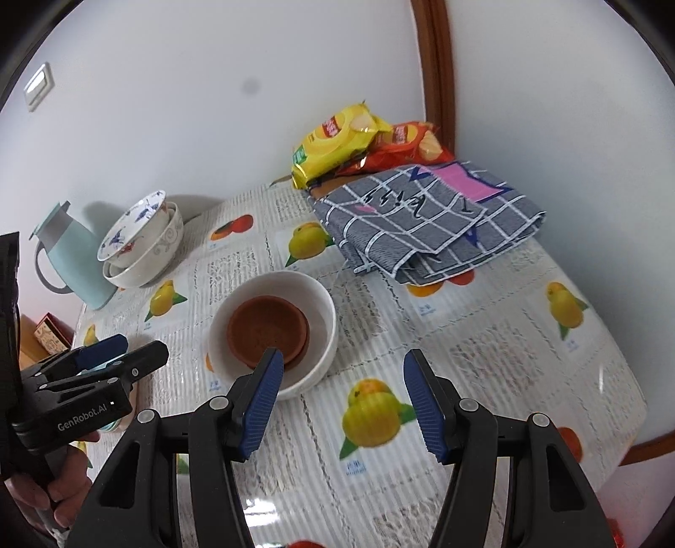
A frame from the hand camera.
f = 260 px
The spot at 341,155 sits thirty-seven centimetres from the camera.
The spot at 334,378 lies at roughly twenty-three centimetres from the camera.
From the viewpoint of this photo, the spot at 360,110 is thirty-five centimetres away.
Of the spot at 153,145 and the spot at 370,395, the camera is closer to the spot at 370,395.
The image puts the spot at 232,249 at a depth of thirty-seven centimetres.
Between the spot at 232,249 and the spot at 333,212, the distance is eighteen centimetres.
